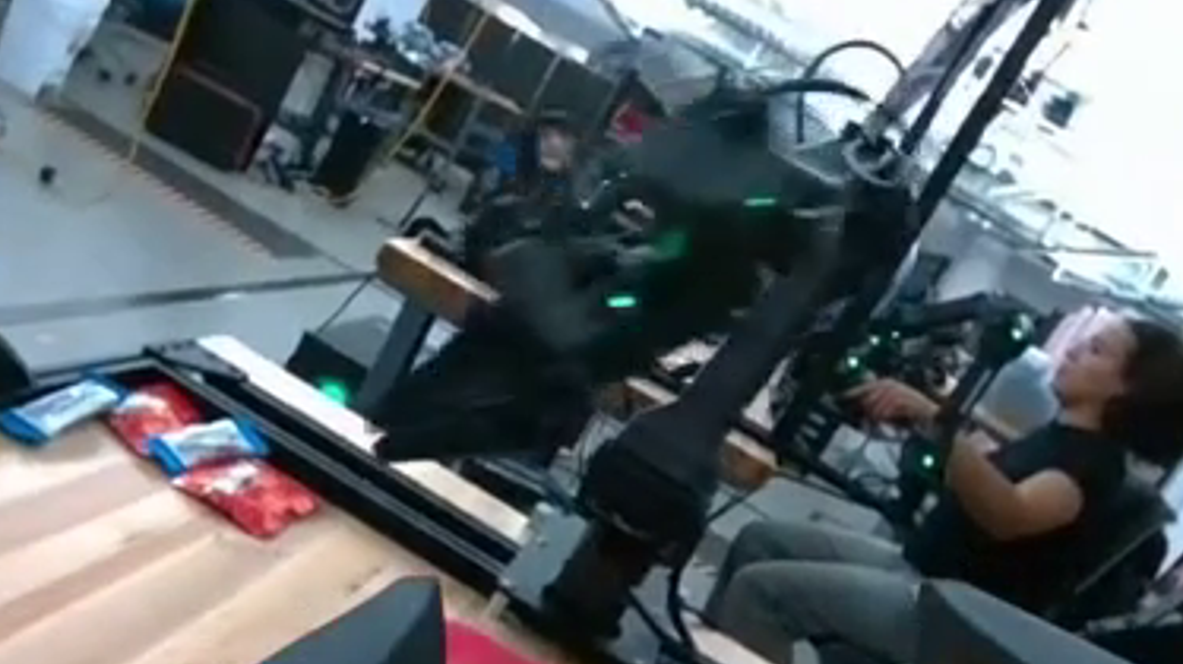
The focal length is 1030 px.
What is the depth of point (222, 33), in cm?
492.0
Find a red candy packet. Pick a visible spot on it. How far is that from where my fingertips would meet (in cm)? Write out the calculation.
Where the fingertips would meet: pixel (693, 633), depth ≈ 11.0 cm
Red candy packet: pixel (251, 491), depth ≈ 68.9 cm
Forward = object depth − fingertip depth = 68.9 − 11.0 = 57.9 cm
Right of the fingertips ≈ -24.3 cm
Down from the fingertips ≈ 0.6 cm
Straight-line distance = √(forward² + right² + down²) = √(57.9² + (-24.3)² + 0.6²) = 62.8 cm
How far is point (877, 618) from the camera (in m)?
2.120
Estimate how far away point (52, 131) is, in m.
4.516
